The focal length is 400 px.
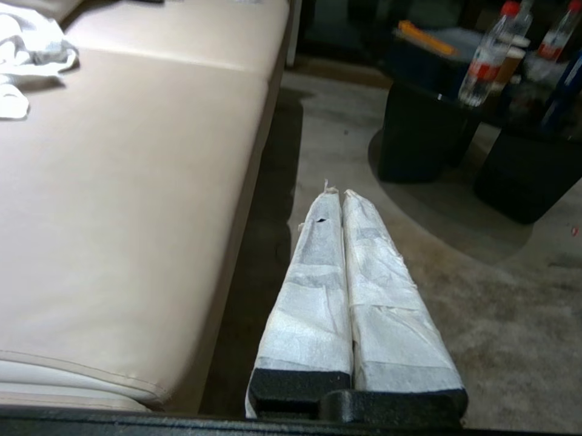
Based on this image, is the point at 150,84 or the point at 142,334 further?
the point at 150,84

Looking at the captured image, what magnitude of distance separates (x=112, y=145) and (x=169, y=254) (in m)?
0.220

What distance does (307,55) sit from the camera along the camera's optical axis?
235.0 centimetres

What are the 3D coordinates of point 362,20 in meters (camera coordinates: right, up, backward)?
(0.404, 1.118, -2.219)

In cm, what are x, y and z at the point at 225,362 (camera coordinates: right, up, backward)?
(-13.5, -29.8, -80.4)

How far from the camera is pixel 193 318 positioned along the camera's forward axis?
15.24 inches

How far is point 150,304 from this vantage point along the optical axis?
0.381 meters

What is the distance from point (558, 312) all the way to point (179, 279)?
3.539 feet

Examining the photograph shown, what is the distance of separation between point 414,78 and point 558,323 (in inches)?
29.66

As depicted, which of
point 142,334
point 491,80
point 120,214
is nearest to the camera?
point 142,334

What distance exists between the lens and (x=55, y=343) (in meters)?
0.338

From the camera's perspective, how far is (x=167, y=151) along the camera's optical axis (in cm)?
56.7

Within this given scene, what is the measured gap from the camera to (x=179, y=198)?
0.497m

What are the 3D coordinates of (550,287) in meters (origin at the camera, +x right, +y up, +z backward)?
(0.761, -0.204, -1.117)

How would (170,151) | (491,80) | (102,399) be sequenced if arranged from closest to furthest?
(102,399) → (170,151) → (491,80)

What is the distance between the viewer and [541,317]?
40.11 inches

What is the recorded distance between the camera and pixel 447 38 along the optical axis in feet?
4.615

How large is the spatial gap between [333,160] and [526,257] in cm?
73.4

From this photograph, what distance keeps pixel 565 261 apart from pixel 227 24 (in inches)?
50.20

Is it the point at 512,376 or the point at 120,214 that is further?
the point at 512,376

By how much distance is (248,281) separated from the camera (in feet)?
3.213

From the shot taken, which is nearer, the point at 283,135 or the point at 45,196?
the point at 45,196

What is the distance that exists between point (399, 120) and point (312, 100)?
75.7cm
